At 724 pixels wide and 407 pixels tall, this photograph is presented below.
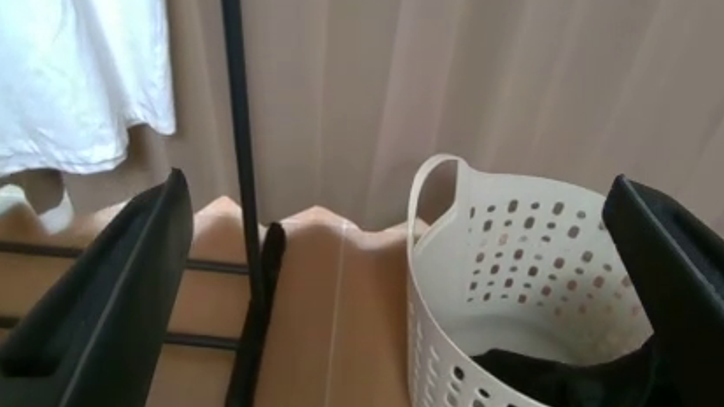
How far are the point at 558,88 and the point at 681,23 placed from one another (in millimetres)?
191

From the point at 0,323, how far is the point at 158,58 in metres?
0.547

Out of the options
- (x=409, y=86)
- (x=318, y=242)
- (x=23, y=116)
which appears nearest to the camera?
(x=23, y=116)

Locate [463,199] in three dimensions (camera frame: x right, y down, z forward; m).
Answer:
(0.145, -0.005, 0.821)

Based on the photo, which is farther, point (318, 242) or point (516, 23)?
point (318, 242)

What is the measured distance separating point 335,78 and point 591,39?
40.1cm

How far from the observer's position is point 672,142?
99.7 cm

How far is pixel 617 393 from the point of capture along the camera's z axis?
1.865 ft

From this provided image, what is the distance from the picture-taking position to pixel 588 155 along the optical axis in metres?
1.024

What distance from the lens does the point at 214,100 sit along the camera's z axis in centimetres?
101.0

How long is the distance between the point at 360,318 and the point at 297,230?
0.834 ft

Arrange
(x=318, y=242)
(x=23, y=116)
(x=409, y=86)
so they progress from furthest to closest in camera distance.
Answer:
1. (x=318, y=242)
2. (x=409, y=86)
3. (x=23, y=116)

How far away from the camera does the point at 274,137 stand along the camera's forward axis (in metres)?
1.009

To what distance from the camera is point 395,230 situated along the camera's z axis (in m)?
1.196

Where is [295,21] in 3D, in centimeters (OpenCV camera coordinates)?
(-10.0, -27.2, 87.2)

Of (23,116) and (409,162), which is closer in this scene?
(23,116)

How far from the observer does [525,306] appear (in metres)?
1.003

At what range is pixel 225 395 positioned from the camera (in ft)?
3.002

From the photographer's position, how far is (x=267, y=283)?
3.454ft

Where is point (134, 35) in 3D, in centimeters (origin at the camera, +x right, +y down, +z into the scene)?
(-30.9, -22.7, 78.0)

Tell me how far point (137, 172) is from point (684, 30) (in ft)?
3.173

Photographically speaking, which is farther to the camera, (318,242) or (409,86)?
(318,242)

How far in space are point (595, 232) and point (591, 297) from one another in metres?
0.127
